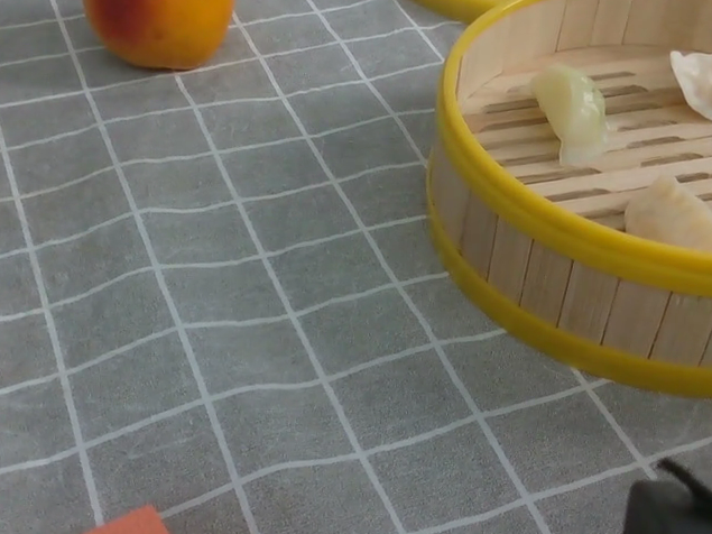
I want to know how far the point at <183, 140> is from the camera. 50.8cm.
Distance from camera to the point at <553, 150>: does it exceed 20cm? Yes.
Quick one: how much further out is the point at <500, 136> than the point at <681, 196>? 7.2cm.
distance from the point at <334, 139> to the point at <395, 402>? 17.3cm.
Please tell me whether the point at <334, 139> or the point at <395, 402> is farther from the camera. The point at <334, 139>.
